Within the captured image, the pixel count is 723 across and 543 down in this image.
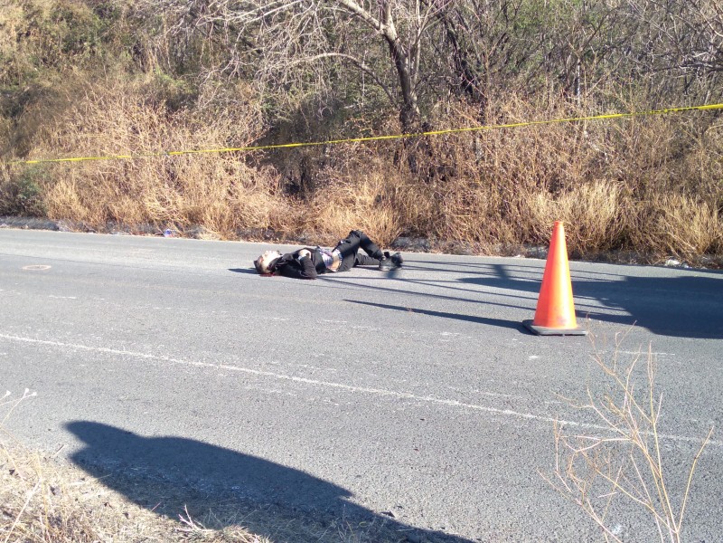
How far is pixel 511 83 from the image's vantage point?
16.4 m

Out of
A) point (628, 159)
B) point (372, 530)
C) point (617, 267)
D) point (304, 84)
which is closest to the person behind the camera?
point (372, 530)

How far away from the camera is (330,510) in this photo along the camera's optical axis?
368 cm

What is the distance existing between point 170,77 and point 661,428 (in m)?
22.0

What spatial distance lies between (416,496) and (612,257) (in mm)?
9549

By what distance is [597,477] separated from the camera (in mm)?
3938

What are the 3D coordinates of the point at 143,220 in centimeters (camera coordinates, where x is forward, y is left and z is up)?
(1905, 555, 130)

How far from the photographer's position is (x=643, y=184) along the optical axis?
13.4 m

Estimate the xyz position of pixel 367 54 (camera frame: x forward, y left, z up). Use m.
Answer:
(19.09, -0.15, 5.52)

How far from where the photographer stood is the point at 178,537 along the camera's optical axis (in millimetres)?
3385

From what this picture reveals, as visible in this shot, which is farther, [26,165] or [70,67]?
[70,67]

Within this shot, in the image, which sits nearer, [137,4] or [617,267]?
[617,267]

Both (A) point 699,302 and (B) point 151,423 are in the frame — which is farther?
(A) point 699,302

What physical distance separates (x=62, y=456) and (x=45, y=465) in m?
0.19

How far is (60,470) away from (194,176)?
14.9m

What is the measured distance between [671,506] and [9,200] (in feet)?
73.9

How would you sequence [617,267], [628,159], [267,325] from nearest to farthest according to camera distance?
[267,325] → [617,267] → [628,159]

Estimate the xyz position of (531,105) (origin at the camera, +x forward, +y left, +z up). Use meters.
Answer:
(14.93, -3.40, 3.31)

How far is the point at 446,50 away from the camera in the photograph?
17828mm

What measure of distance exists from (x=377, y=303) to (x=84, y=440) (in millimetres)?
4324

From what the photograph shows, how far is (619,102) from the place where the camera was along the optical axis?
1461 centimetres

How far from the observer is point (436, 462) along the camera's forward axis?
416 cm

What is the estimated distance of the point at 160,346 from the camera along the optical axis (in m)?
6.68
